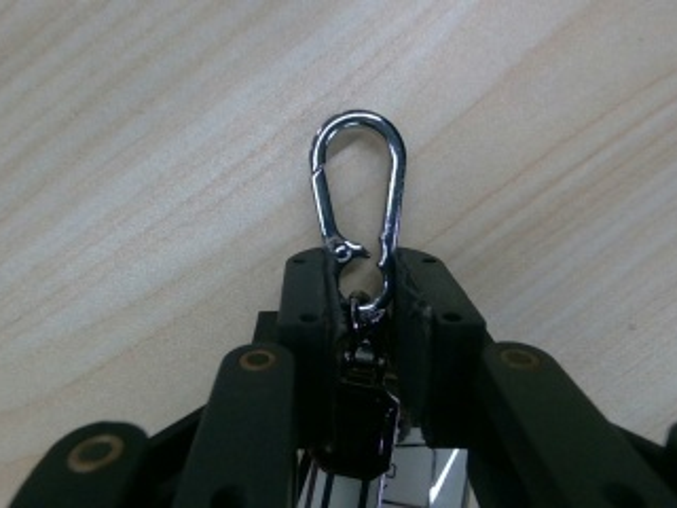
[request] Estimate the camera's range to point (320, 89). Answer in a sentence.
[reply] It's roughly 4.4 in from the lens.
[request] how far apart point (92, 420) and point (320, 89)
Tell me briefly.
[reply] About 4.0 in apart.
[request] Let me know the depth of point (92, 420). Tell me briefly.
[reply] 4.5 in.
[request] What distance separates point (612, 155) from the camera? Tell me briefly.
[reply] Looks like 4.5 in.
[request] Distance between point (360, 85) and point (127, 166) please
Tell me briefly.
[reply] Just about 2.4 in.
